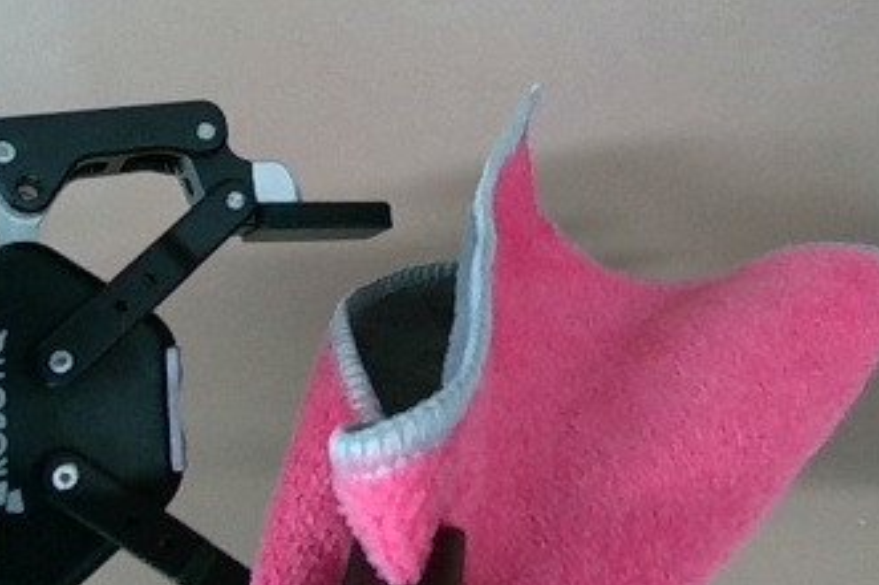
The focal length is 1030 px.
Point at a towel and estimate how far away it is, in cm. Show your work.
Location: (609, 424)
Opposite edges: (330, 335), (754, 528)
Apparent span = sqrt((754 - 330)**2 + (528 - 335)**2) = 466 px
Physical span ~ 8.5 cm
Depth = focal length * physical span / apparent span = 1030 * 8.5 / 466 = 18.8 cm
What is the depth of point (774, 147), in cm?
42.2
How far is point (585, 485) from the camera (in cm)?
18.1
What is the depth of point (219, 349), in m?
0.551
